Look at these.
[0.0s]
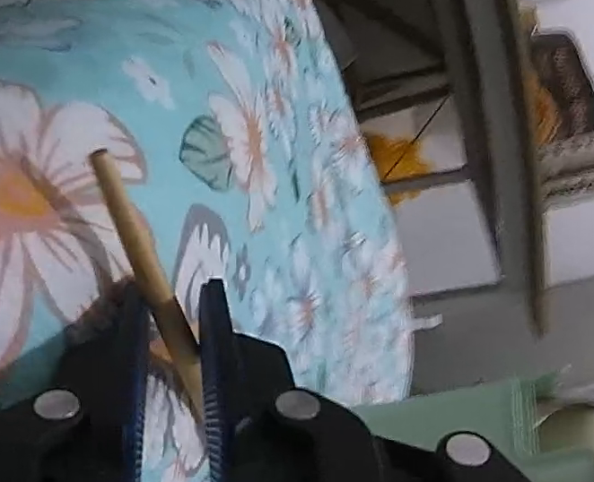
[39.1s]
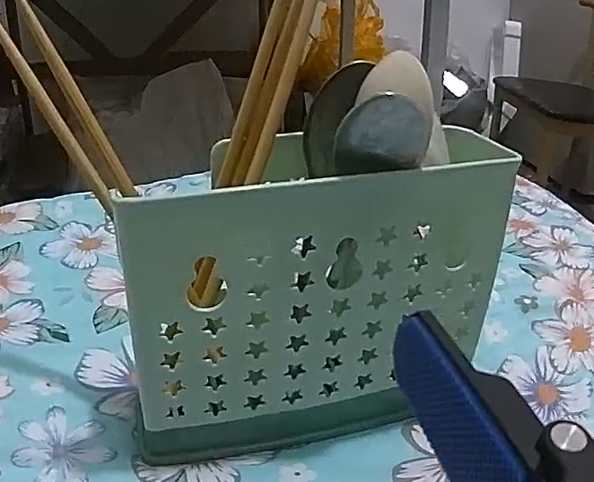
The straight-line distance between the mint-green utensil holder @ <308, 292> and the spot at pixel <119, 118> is 98cm.
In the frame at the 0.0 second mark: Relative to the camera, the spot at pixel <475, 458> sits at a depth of 7cm.
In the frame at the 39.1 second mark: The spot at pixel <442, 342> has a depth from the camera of 10cm.
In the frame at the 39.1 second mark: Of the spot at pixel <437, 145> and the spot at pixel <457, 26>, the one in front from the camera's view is the spot at pixel <437, 145>.
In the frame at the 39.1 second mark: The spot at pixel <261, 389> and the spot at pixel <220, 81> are 112cm apart.
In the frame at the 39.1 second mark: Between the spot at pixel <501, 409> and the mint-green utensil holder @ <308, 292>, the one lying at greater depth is the mint-green utensil holder @ <308, 292>.
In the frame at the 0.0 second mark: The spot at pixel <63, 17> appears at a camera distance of 14cm.
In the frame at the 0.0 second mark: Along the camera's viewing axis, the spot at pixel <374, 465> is 7cm out.
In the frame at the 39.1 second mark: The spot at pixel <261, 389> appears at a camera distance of 25cm.
